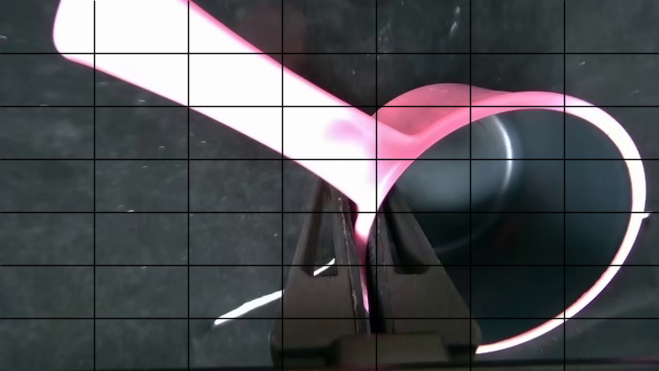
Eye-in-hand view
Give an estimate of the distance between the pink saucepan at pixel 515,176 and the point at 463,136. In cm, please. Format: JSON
{"result_cm": 3.0}

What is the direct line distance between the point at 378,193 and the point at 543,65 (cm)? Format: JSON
{"result_cm": 11.8}

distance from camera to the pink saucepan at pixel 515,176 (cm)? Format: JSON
{"result_cm": 14.6}

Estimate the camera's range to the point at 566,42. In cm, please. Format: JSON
{"result_cm": 13.7}

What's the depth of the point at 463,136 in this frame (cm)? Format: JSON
{"result_cm": 14.3}

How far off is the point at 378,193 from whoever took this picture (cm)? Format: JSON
{"result_cm": 7.1}

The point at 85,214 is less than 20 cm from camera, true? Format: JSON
{"result": true}

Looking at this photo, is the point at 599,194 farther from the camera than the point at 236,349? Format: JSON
{"result": false}

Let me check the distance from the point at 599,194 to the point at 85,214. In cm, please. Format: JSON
{"result_cm": 17.8}

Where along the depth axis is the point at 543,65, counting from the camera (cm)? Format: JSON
{"result_cm": 13.9}

